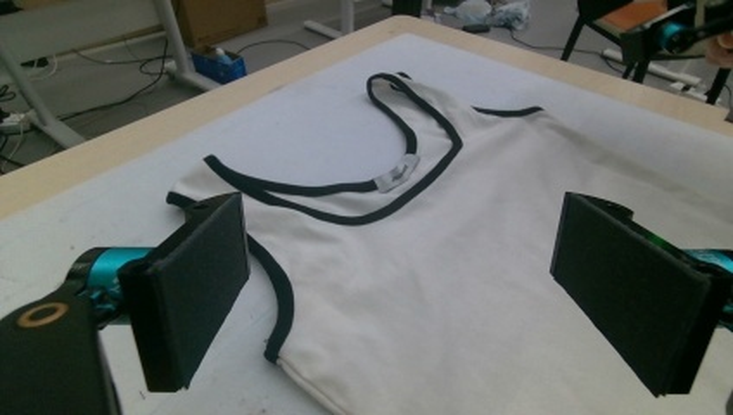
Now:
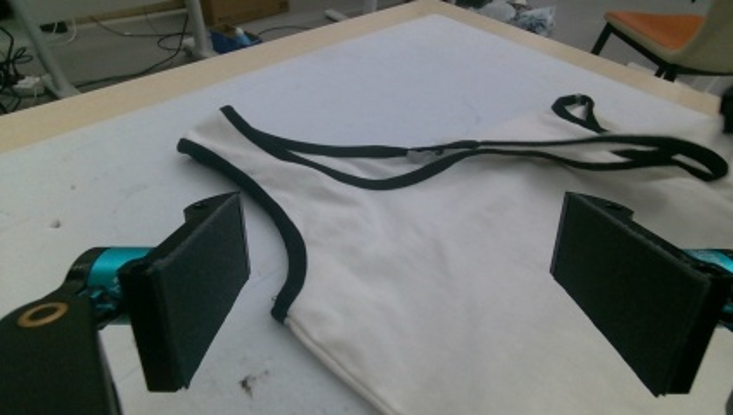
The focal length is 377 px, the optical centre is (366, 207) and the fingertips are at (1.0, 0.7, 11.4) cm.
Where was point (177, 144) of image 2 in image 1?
[166, 197]
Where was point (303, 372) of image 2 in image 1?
[296, 409]
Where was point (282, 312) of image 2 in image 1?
[274, 354]
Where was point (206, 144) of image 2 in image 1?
[193, 195]
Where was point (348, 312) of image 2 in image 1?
[334, 347]
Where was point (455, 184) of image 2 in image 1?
[427, 211]
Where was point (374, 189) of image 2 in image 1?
[352, 224]
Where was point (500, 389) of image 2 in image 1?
[473, 407]
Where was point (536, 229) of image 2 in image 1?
[505, 248]
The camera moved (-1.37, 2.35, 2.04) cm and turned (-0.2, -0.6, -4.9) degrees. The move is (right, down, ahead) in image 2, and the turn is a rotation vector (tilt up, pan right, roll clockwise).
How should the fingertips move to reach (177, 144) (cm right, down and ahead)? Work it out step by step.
Match in image 1: (166, 197)
Lens distortion: small
Without the rotation = (166, 197) rotated by (0.2, 0.6, 4.9) degrees = (173, 179)
Disparity in y = 179 - 144 = 35 px
Pixels from centre = 179 - 207 = -28 px
Depth = (focal length · move down - pixels from centre · move ahead) / disparity = (377 · 2.35 - (-28) · 2.04) / 35 = (885.95 - (-57.12)) / 35 = 943.07 / 35 = 26.9 cm
Right of the camera = (x - centre x) · depth / focal length = (177 - 366) · 26.9 / 377 = -13.5 cm
Down from the camera = (y - centre y) · depth / focal length = (144 - 207) · 26.9 / 377 = -4.5 cm
Offset = (right, down, depth) - fingertips = (-13.5, -4.5, 26.9) - (1.0, 0.7, 11.4) = (-14.5, -5.2, 15.5) cm
Is that point where the fingertips would close? no
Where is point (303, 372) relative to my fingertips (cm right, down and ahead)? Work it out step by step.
Match in image 1: (296, 409)
Lens distortion: small
Without the rotation = (296, 409) rotated by (0.2, 0.6, 4.9) degrees = (283, 400)
Disparity in y = 400 - 372 = 28 px
Pixels from centre = 400 - 207 = 193 px
Depth = (focal length · move down - pixels from centre · move ahead) / disparity = (377 · 2.35 - 193 · 2.04) / 28 = (885.95 - 393.72) / 28 = 492.23 / 28 = 17.6 cm
Right of the camera = (x - centre x) · depth / focal length = (303 - 366) · 17.6 / 377 = -2.9 cm
Down from the camera = (y - centre y) · depth / focal length = (372 - 207) · 17.6 / 377 = 7.7 cm
Offset = (right, down, depth) - fingertips = (-2.9, 7.7, 17.6) - (1.0, 0.7, 11.4) = (-3.9, 7.0, 6.2) cm
Is that point where the fingertips would close? no
